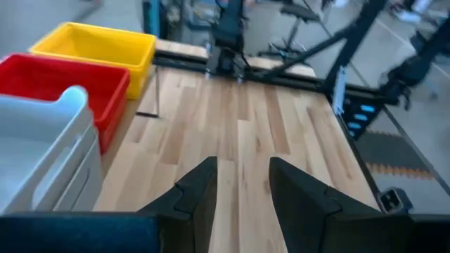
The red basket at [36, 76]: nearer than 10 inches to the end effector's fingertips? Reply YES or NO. NO.
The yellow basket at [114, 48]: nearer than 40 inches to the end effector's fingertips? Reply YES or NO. YES.
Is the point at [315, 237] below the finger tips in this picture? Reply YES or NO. YES.
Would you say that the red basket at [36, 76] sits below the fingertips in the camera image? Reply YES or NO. NO.
